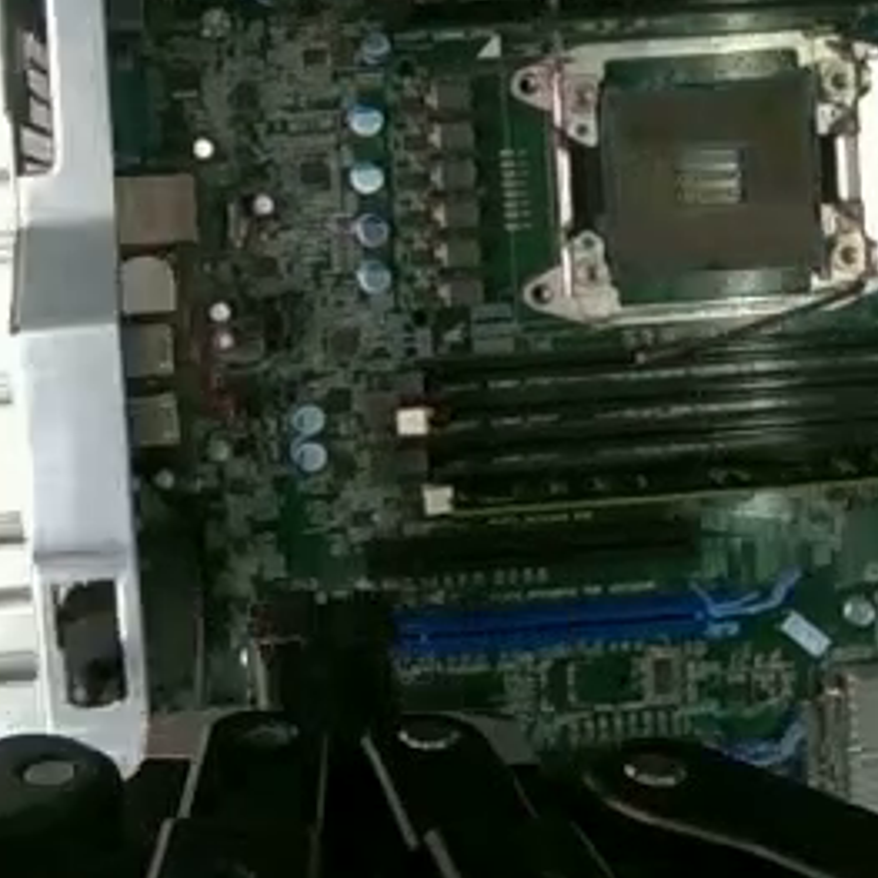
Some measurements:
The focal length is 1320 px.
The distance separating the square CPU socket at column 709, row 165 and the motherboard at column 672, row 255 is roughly 2.6cm.
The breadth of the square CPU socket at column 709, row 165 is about 5.8cm.
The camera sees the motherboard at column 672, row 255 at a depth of 35.0cm.
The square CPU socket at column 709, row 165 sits 35.0cm from the camera.
